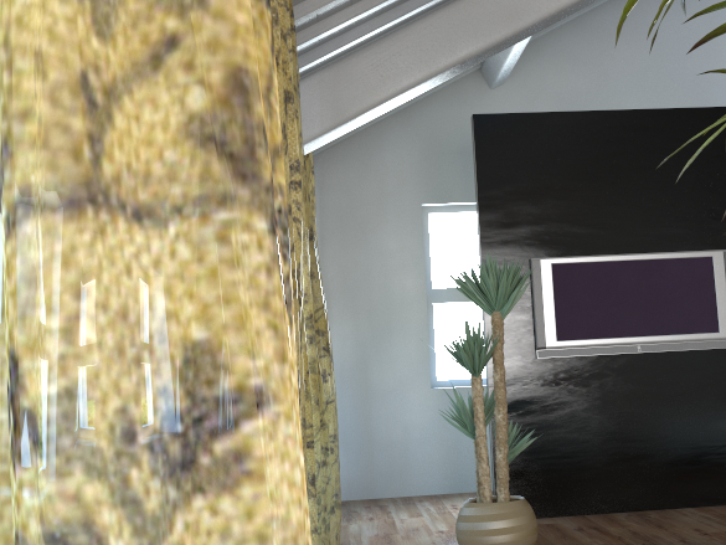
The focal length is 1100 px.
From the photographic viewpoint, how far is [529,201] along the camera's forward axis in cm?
713

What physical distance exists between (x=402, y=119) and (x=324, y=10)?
329cm

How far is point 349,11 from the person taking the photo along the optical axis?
5.76 metres

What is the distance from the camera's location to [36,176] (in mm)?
10157

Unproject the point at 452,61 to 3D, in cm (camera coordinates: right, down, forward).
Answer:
(46, -108, 556)

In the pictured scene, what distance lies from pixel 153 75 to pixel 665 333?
25.7 ft

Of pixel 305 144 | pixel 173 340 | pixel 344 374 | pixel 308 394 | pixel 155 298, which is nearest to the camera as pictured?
pixel 305 144

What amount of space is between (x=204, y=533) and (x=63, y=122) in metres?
5.25

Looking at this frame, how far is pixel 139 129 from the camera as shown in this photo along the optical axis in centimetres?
1292

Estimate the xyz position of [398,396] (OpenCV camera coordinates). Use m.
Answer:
(0.29, 0.96, 8.66)

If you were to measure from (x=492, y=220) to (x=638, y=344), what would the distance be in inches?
48.6

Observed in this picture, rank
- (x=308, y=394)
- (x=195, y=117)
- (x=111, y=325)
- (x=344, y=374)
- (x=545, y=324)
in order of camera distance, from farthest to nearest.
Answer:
(x=195, y=117) > (x=111, y=325) > (x=308, y=394) > (x=344, y=374) > (x=545, y=324)

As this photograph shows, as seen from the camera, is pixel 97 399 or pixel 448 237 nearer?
pixel 448 237

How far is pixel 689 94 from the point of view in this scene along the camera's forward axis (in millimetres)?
8933

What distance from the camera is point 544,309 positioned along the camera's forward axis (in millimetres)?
7014

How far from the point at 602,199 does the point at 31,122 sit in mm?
6459

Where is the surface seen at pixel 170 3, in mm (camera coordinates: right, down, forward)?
(-2207, -3096, 12669)

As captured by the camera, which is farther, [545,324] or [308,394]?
[308,394]

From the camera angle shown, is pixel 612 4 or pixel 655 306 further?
pixel 612 4

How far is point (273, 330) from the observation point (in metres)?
11.3

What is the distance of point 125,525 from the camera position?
38.7 feet

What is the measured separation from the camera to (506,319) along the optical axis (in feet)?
23.1

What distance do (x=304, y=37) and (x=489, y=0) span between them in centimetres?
99
